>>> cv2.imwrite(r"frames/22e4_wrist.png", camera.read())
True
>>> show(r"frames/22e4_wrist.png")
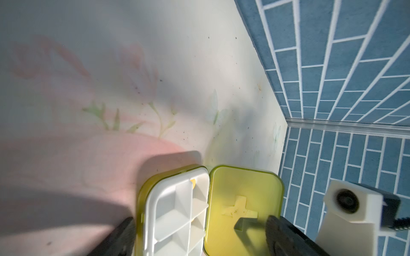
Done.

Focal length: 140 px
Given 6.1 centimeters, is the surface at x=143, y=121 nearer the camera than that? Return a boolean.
false

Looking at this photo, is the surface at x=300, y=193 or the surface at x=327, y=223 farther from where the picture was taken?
the surface at x=300, y=193

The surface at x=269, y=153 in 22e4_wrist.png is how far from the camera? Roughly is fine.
approx. 41 centimeters

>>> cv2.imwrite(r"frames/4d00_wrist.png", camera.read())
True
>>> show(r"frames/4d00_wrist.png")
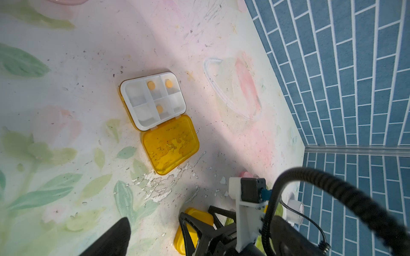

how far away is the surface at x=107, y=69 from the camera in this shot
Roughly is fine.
approx. 19 centimeters

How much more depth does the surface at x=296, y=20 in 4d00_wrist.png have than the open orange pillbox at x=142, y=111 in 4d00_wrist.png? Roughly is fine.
approx. 23 centimeters

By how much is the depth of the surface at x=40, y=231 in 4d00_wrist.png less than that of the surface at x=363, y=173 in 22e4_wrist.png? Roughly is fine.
38 centimeters

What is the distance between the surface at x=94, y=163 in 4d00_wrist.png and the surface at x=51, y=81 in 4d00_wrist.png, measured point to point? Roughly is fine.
approx. 10 centimeters

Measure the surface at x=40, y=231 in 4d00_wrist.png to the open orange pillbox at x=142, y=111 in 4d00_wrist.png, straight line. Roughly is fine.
approx. 16 centimeters

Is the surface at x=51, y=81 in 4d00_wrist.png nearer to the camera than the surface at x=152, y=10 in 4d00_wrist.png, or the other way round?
the surface at x=51, y=81 in 4d00_wrist.png

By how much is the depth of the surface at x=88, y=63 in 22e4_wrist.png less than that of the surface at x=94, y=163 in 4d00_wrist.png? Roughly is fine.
11 centimeters

